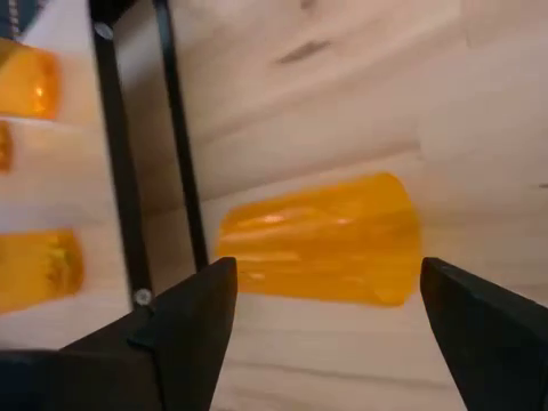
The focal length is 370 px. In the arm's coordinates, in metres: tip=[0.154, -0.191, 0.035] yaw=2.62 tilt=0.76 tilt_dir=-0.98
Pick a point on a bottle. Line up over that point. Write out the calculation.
Bottle: at (6, 272)
Spot straight below the gripper: (403, 251)
Offset right in the picture ≈ -0.163 m
Offset up in the picture ≈ -0.016 m
Picture right, in the arm's axes = (cos(yaw), sin(yaw)) = (cos(2.62), sin(2.62)) = (-0.867, 0.498)
Picture up, in the arm's axes = (-sin(yaw), cos(yaw)) = (-0.498, -0.867)
Move = offset right × picture right + offset up × picture up = -0.163 × (-0.867, 0.498) + (-0.016) × (-0.498, -0.867) = (0.149, -0.067) m
New position = tip + move = (0.154, -0.191) + (0.149, -0.067) = (0.303, -0.258) m
Length of the move = √(0.149² + (-0.067)²) = 0.163 m
Already lined up (within 0.02 m)? 0.163 ≥ 0.02, so no
